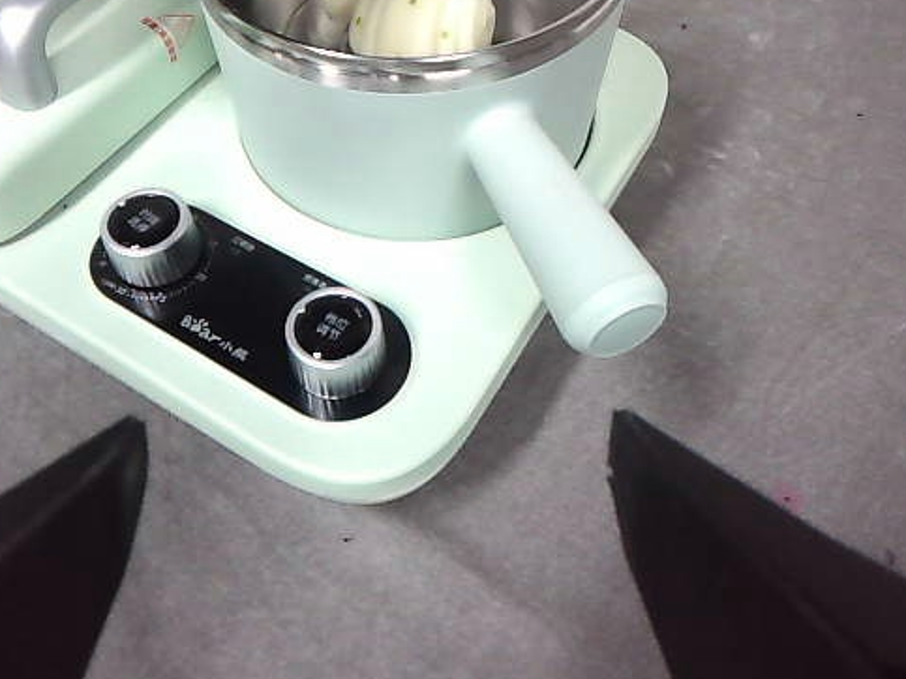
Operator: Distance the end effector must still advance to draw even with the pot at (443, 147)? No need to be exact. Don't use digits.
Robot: seventeen centimetres
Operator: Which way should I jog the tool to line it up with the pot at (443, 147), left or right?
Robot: right
